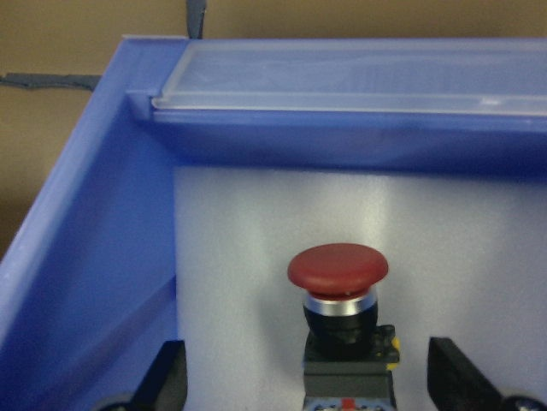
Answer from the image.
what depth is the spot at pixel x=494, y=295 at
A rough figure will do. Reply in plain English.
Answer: Its depth is about 8 inches.
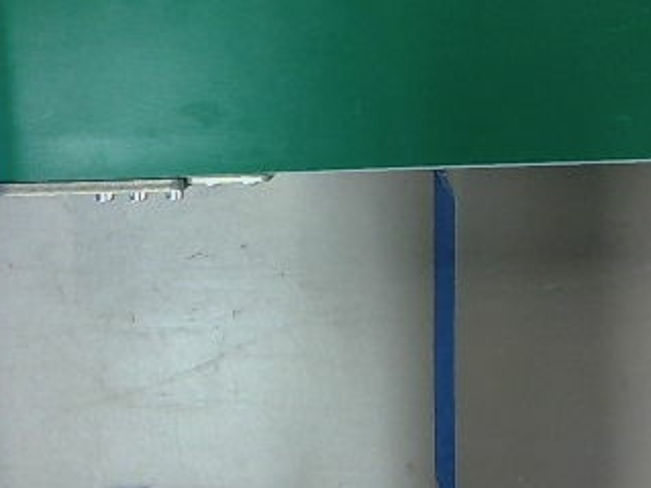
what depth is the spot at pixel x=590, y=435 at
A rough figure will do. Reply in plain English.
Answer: Its depth is about 18 inches.
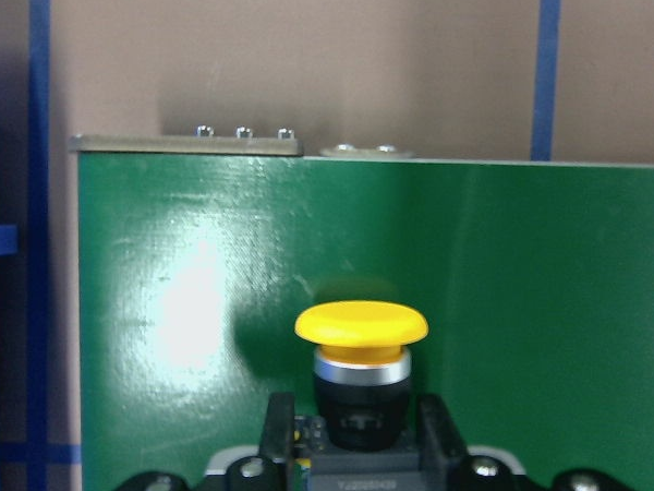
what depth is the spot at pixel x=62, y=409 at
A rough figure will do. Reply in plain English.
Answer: Its depth is about 10 inches.
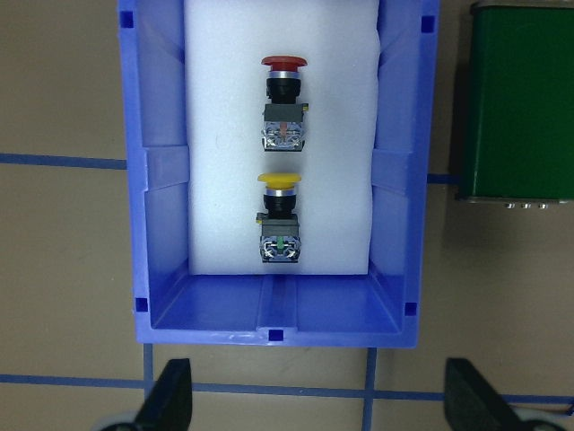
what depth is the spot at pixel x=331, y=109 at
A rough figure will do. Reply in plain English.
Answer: Its depth is about 15 inches.
